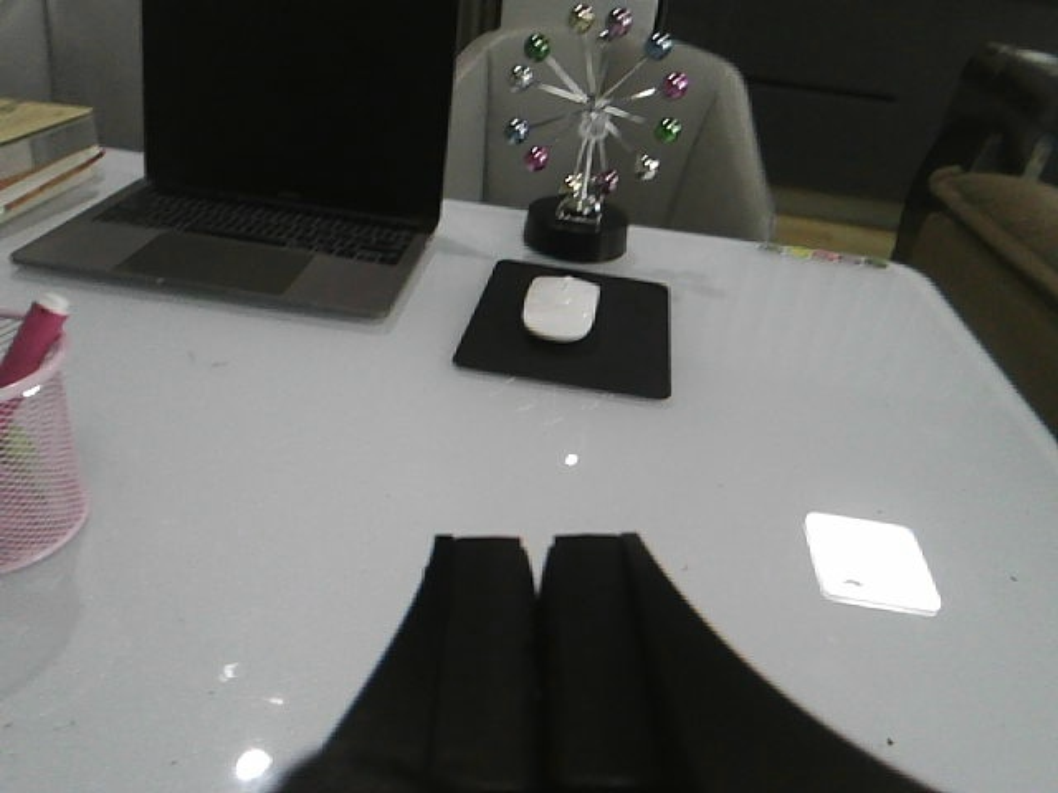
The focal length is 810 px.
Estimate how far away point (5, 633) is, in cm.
36.8
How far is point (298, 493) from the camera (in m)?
0.46
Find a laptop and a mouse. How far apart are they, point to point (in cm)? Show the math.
Laptop: at (288, 190), depth: about 80.2 cm
Mouse: at (559, 306), depth: about 64.1 cm
Offset in the image plane: about 29.2 cm
Depth offset = 80.2 - 64.1 = 16.1 cm
Straight-line distance = sqrt(offset in the image plane^2 + depth offset^2) = sqrt(29.2^2 + 16.1^2) = 33.3 cm
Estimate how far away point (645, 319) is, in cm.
67.9
